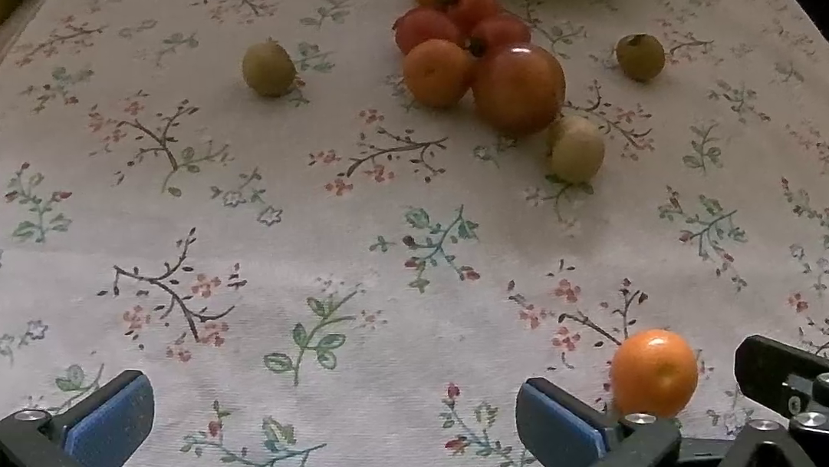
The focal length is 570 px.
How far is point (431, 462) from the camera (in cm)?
17.3
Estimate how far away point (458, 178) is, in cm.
23.9
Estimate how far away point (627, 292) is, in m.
0.205
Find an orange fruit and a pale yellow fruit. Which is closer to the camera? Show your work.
Orange fruit: pixel (653, 374), depth ≈ 16.0 cm
Pale yellow fruit: pixel (270, 72), depth ≈ 25.9 cm
Comparison: 16.0 < 25.9
Closer to the camera: orange fruit
